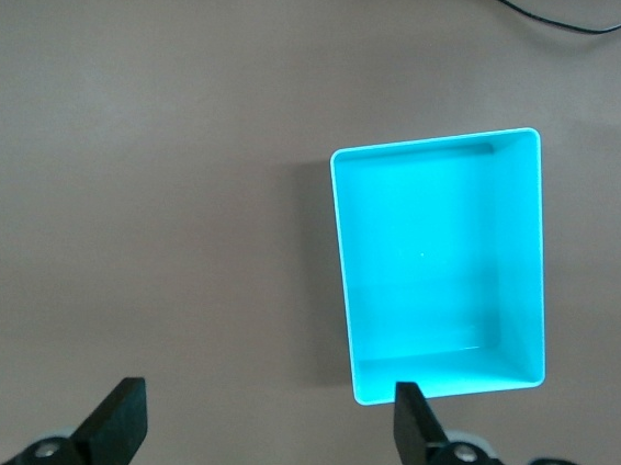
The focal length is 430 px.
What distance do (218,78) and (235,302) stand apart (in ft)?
1.03

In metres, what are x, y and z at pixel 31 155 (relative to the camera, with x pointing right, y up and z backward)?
(-0.390, 0.108, -0.580)

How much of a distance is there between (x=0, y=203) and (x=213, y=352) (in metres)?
0.37

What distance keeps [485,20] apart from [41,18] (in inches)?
23.15

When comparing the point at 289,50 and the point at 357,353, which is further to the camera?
the point at 357,353

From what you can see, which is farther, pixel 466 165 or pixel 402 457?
pixel 466 165

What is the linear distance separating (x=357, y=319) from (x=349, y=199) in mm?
177

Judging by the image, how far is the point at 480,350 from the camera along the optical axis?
0.63 m

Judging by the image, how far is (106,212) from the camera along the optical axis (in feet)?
1.95

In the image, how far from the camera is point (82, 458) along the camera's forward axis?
0.11 metres

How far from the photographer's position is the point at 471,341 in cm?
63.2

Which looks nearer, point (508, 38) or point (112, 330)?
point (508, 38)

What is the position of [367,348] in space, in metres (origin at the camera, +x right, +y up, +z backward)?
(0.083, -0.172, -0.630)

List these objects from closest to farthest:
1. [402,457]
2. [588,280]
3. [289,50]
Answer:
[402,457] < [289,50] < [588,280]

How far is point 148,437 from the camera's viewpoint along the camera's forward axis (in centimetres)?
65.0

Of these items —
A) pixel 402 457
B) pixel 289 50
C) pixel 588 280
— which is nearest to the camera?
pixel 402 457

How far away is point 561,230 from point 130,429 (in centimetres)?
63.3

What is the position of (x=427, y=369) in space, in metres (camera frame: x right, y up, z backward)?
(0.163, -0.192, -0.596)

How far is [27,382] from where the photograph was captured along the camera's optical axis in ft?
2.08

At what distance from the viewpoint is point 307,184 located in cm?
59.2

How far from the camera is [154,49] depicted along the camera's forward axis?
56.0cm

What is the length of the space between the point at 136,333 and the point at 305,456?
323 millimetres

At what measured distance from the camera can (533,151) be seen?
490 mm
